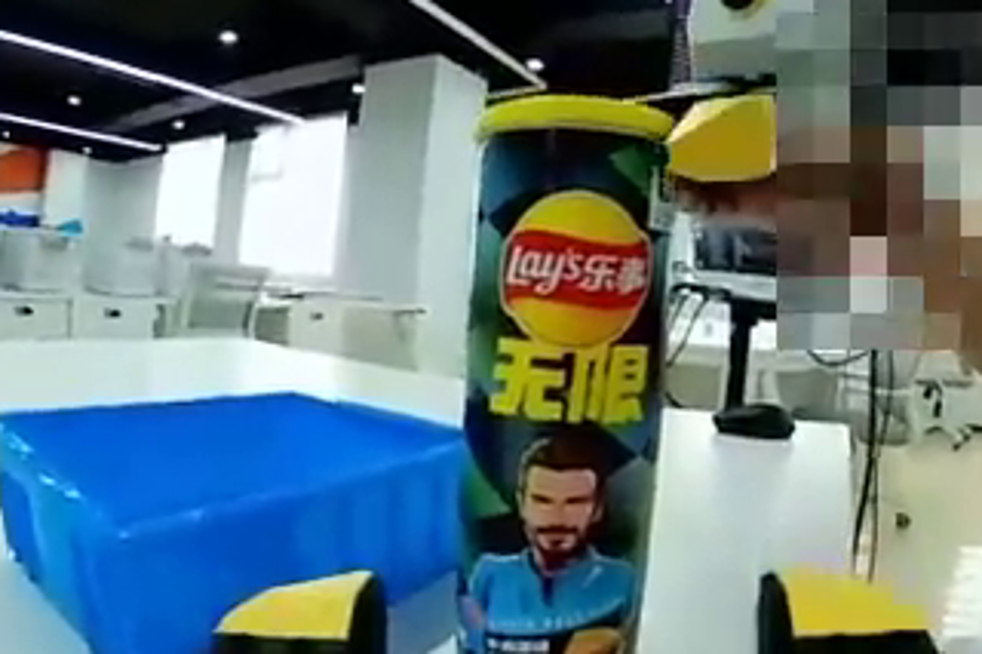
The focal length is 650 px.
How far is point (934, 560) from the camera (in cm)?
211.0
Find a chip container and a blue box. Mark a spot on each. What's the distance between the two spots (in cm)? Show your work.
Chip container: pixel (560, 409), depth ~ 18.1 cm
Blue box: pixel (219, 514), depth ~ 17.7 cm
Offset across the image ~ 11.7 cm
Depth offset = 18.1 - 17.7 = 0.4 cm
Straight-line distance = sqrt(offset across the image**2 + depth offset**2) = sqrt(11.7**2 + 0.4**2) = 11.7 cm
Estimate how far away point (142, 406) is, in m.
0.295
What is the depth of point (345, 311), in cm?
338.8
